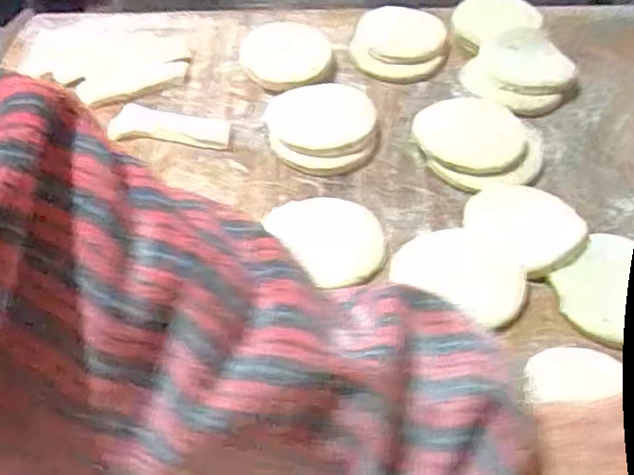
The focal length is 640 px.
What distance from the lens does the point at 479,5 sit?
0.560 metres

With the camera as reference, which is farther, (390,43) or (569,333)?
(390,43)

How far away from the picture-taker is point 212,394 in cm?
20.6

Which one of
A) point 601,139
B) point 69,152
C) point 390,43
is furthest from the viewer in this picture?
point 390,43

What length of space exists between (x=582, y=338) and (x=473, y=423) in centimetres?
16.6

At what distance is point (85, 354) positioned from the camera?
7.65 inches

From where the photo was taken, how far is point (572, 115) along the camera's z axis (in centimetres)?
50.1

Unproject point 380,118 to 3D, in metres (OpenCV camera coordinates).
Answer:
(0.050, -0.093, 0.497)

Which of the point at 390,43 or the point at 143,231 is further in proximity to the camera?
the point at 390,43

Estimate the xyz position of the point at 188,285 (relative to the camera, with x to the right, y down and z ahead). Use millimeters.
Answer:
(-41, 15, 204)

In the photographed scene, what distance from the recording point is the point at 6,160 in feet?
0.564

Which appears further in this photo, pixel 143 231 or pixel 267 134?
pixel 267 134

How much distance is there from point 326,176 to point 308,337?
26.9cm

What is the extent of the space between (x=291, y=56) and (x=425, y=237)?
0.227 metres

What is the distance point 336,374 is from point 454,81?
0.386m

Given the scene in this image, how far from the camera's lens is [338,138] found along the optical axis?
18.20 inches

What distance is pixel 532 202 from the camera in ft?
1.398

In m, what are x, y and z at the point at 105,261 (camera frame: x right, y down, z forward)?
(-0.065, 0.007, 0.195)

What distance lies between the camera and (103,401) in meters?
0.203

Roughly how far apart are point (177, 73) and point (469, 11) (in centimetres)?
26.3

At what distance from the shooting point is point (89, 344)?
19.3 centimetres

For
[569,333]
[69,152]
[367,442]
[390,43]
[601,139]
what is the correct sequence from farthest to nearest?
[390,43] → [601,139] → [569,333] → [367,442] → [69,152]

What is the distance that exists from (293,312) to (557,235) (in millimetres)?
245
